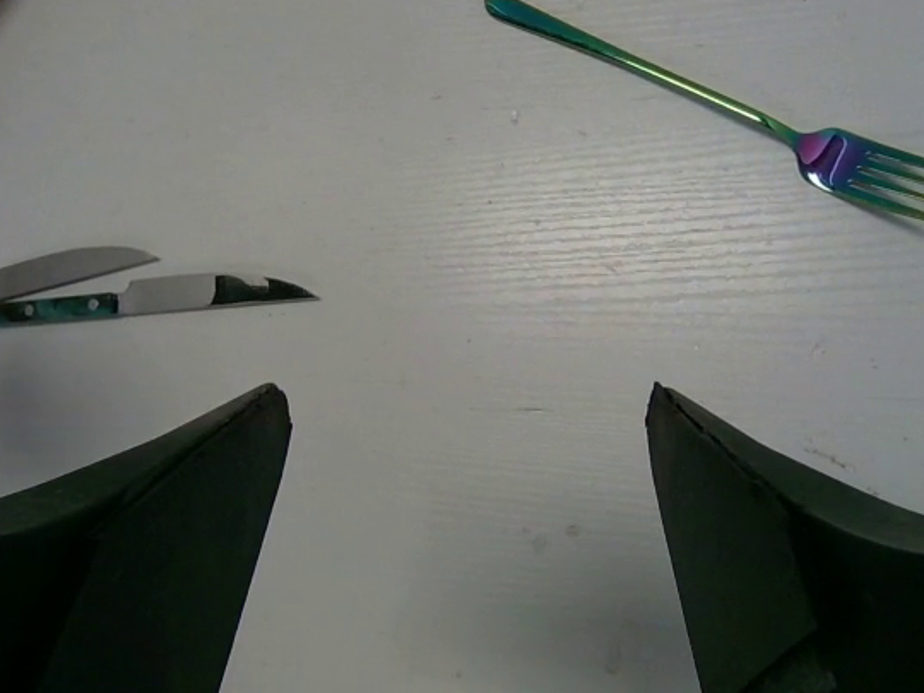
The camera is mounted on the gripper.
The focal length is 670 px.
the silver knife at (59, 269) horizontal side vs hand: left
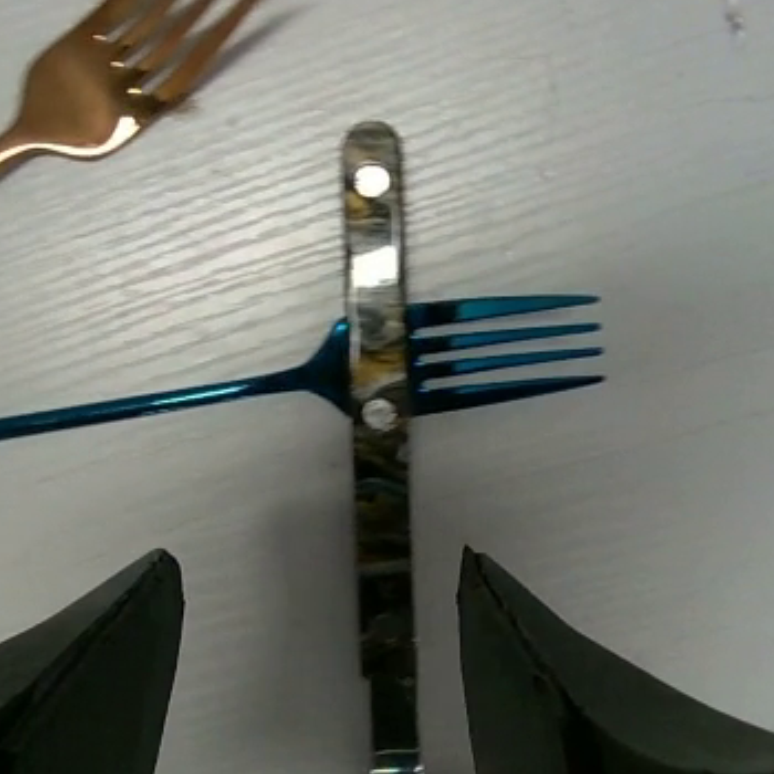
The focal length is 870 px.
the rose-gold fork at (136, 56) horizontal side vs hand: left
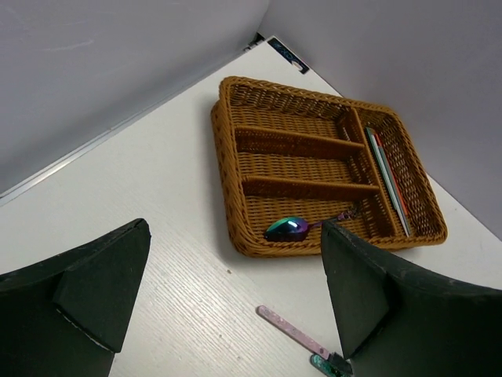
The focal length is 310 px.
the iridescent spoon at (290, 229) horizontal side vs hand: right
